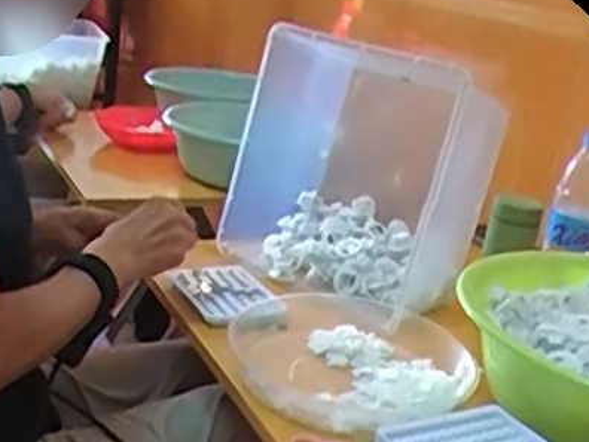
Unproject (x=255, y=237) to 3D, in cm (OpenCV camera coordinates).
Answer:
(-4.6, 1.9, 102.7)

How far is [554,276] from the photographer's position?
0.857m

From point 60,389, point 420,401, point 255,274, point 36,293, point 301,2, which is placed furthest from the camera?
point 301,2

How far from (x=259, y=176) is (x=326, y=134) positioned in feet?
0.325

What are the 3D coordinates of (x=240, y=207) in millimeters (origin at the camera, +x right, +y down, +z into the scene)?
(-61, -15, 997)

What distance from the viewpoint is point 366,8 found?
1899mm

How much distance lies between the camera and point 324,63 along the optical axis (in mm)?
978

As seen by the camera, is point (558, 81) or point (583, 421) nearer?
point (583, 421)

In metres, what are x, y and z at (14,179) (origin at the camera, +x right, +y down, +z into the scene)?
(-0.206, -0.031, 0.646)

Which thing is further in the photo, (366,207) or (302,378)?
(366,207)

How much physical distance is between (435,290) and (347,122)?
22.1 centimetres

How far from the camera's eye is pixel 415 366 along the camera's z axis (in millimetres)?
814

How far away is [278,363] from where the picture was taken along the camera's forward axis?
2.592ft

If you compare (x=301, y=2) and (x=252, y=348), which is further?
(x=301, y=2)

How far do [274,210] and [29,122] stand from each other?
0.402m

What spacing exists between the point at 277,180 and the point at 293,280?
0.131m

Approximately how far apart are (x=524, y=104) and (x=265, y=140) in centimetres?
39.1

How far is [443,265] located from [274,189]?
8.93 inches

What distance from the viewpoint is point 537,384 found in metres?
0.714

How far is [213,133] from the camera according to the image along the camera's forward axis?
1.261 m

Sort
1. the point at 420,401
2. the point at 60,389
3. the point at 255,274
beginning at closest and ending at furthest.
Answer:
1. the point at 420,401
2. the point at 60,389
3. the point at 255,274

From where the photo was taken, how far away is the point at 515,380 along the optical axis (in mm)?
737

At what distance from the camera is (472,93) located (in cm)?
79.4
